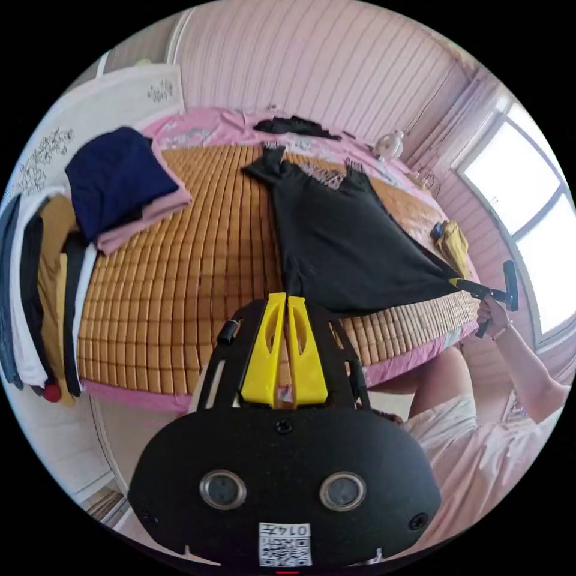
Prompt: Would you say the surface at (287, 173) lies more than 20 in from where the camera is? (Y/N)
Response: Y.

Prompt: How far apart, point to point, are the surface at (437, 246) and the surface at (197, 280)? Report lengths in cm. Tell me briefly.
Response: The distance separating the surface at (437, 246) and the surface at (197, 280) is roughly 132.5 cm.

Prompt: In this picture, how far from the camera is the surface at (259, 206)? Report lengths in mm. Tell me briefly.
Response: Looking through the camera, the surface at (259, 206) is about 541 mm away.

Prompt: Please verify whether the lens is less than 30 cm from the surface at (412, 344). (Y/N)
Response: N.

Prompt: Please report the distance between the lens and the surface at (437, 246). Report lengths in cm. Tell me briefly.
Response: Along the camera's viewing axis, the surface at (437, 246) is 85.5 cm out.

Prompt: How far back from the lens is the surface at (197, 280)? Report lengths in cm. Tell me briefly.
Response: The estimated depth of the surface at (197, 280) from the camera is 39.3 cm.

